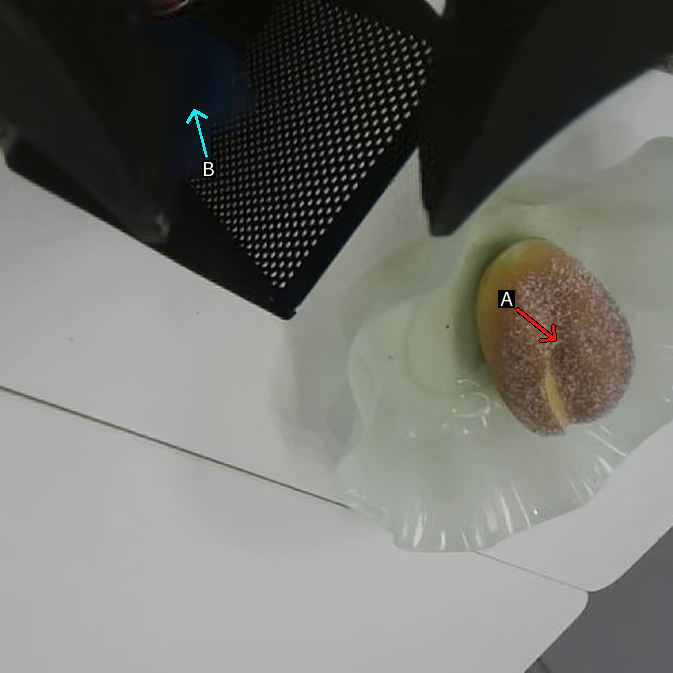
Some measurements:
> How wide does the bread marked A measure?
2.5 inches
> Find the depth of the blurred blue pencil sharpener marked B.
8.2 inches
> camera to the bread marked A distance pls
12.0 inches
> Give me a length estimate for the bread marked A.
3.7 inches
